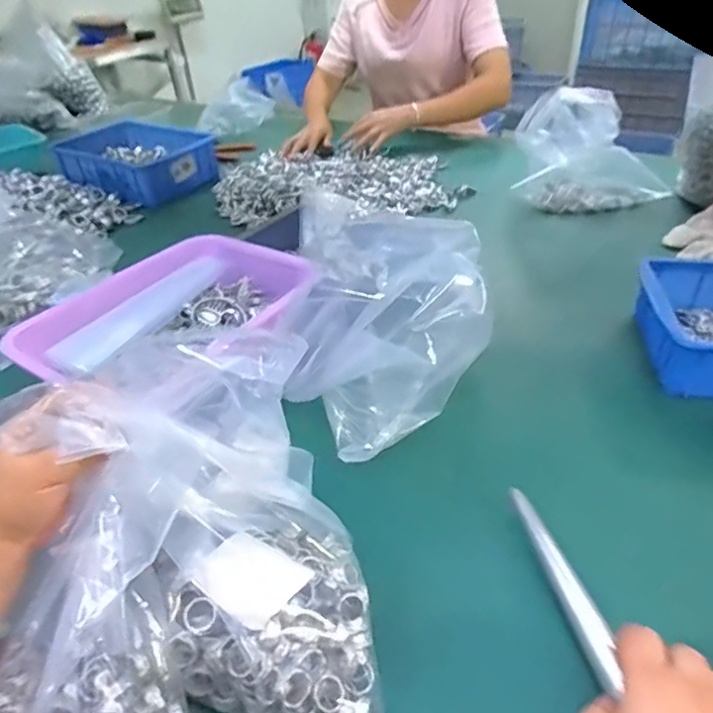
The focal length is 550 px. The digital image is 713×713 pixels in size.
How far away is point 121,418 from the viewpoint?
0.344 m

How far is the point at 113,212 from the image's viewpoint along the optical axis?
1.012 metres

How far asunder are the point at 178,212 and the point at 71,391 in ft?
2.505

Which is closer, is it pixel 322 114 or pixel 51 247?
pixel 51 247

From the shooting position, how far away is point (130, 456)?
0.334 meters

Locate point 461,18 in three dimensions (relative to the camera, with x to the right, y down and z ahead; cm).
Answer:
(22.9, -73.4, 119.2)

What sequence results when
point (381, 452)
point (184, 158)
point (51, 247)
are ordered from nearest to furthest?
point (381, 452) < point (51, 247) < point (184, 158)

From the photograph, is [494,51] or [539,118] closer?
[539,118]

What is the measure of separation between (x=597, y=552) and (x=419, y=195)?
70.6 cm

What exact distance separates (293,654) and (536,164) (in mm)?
913

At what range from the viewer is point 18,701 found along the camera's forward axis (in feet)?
1.056

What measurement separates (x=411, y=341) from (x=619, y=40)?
2.527 m

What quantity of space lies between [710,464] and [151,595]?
0.466 meters

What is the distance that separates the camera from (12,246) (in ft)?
2.673

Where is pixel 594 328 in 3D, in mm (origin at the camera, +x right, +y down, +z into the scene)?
(295, -35, 679)

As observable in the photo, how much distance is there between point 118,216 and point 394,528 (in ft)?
2.728

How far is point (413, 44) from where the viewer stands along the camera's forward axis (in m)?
1.239

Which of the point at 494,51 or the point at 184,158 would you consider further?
the point at 494,51

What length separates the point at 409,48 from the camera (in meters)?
1.252

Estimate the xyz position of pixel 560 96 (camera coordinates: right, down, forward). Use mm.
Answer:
(312, -398, 841)

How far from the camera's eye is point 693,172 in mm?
841

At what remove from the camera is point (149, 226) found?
1020 mm

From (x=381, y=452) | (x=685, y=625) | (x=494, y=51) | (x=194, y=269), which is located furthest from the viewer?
(x=494, y=51)
